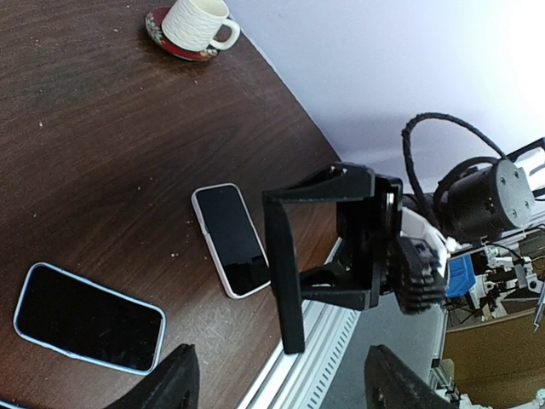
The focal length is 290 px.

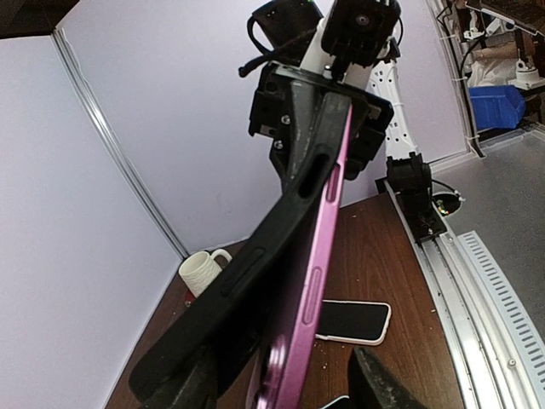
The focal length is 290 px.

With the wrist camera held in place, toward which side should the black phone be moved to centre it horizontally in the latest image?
left
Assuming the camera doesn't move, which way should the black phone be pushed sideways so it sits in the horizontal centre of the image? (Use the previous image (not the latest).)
right
